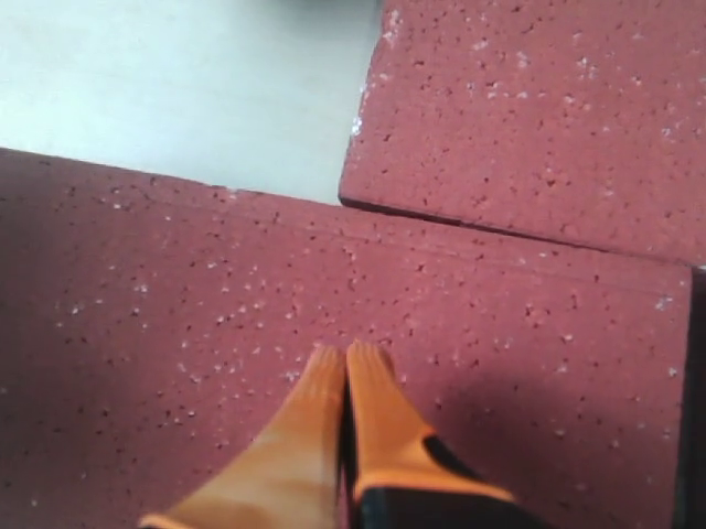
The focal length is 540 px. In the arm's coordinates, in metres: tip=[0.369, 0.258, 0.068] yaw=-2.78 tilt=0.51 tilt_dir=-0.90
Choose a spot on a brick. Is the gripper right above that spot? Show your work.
Brick: pixel (166, 314)
Going straight down, the gripper lands at: (366, 370)
Error right in the picture ≈ -0.061 m
Error up in the picture ≈ 0.014 m
Picture right, in the arm's axes = (cos(yaw), sin(yaw)) = (cos(-2.78), sin(-2.78)) = (-0.935, -0.354)
Picture up, in the arm's axes = (-sin(yaw), cos(yaw)) = (0.354, -0.935)
Move = error right * picture right + error up * picture up = -0.061 * (-0.935, -0.354) + 0.014 * (0.354, -0.935) = (0.062, 0.009) m
Target = tip + move = (0.369, 0.258) + (0.062, 0.009) = (0.431, 0.267) m
Length of the move = sqrt(0.062^2 + 0.009^2) = 0.063 m
Lined up (within 0.02 m)? 0.063 >= 0.02, so no
